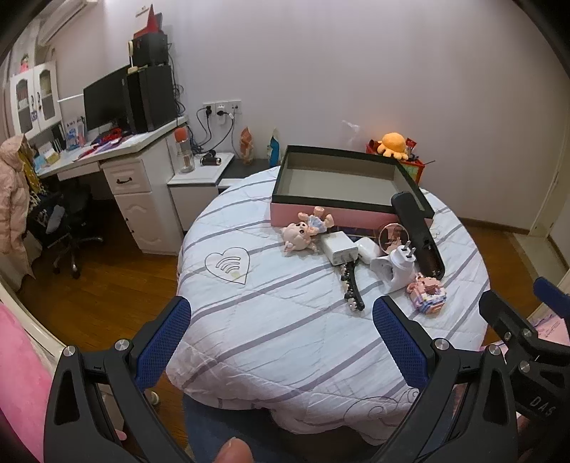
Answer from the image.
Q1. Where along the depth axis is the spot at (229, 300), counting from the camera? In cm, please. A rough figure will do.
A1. around 26 centimeters

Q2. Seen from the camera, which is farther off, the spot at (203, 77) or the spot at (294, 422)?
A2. the spot at (203, 77)

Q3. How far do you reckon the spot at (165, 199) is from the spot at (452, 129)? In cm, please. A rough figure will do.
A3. around 189 centimeters

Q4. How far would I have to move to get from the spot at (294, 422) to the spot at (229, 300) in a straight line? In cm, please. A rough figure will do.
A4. around 18 centimeters

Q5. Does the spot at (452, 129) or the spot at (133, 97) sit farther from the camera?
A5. the spot at (452, 129)

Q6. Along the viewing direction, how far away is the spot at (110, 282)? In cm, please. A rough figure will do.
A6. around 110 centimeters

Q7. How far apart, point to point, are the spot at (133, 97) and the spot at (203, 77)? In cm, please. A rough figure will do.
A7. around 45 centimeters

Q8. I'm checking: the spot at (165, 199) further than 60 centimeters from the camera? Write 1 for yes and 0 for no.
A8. 1

